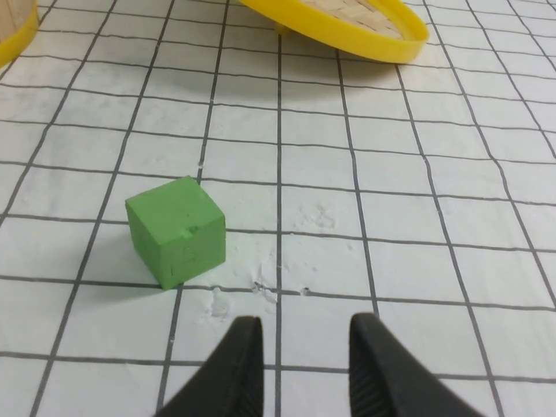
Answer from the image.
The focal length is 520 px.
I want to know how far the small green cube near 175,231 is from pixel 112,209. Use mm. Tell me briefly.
Around 72 mm.
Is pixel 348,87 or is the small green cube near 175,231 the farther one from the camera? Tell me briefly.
Pixel 348,87.
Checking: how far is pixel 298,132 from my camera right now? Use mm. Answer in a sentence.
It's about 354 mm away.
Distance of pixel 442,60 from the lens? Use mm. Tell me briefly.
447 mm from the camera.
